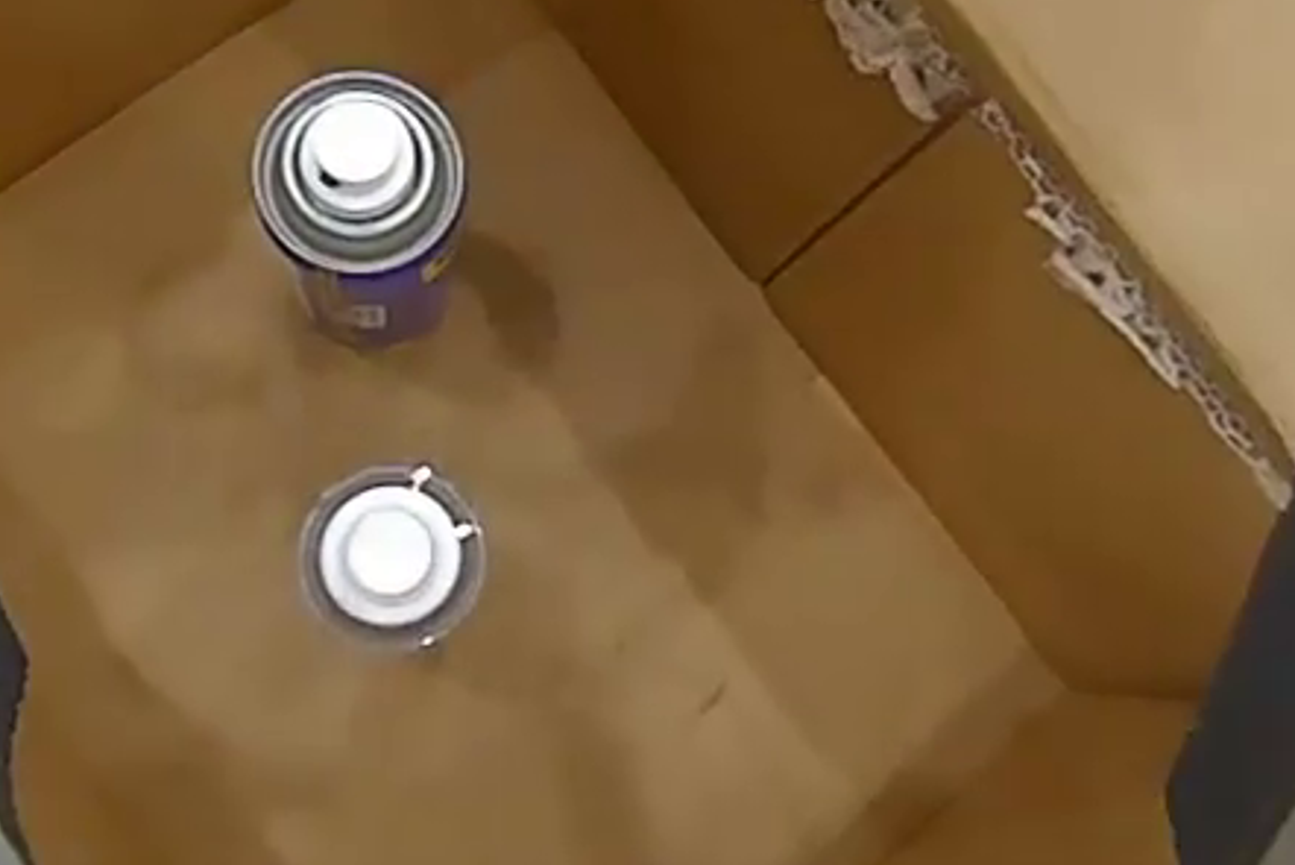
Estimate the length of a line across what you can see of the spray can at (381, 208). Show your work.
Physical size ≈ 4.2 cm
Edges: (256, 208), (461, 208)
Apparent size = 461 - 256 = 205 px
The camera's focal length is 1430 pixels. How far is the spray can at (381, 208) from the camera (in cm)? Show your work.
Depth = focal length * physical size / apparent size = 1430 * 4.2 / 205 = 29.3 cm
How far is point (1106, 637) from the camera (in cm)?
35.2
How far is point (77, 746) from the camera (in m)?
0.35
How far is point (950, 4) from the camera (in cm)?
25.8
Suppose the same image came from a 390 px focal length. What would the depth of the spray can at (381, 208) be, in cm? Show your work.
Depth = focal length * physical size / apparent size = 390 * 4.2 / 205 = 8.0 cm
